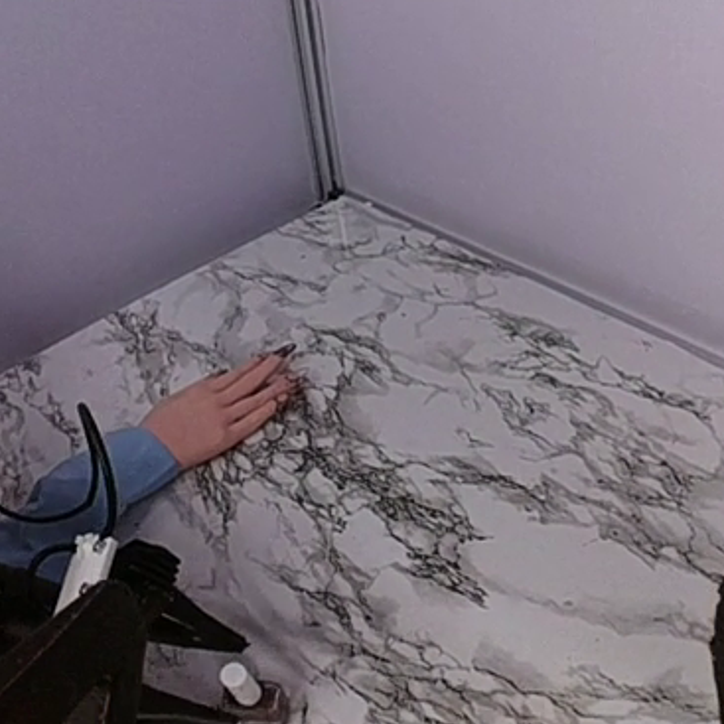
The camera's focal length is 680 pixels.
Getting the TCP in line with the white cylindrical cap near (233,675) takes 10 cm left and 25 cm down.
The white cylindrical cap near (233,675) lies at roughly 32 cm from the camera.
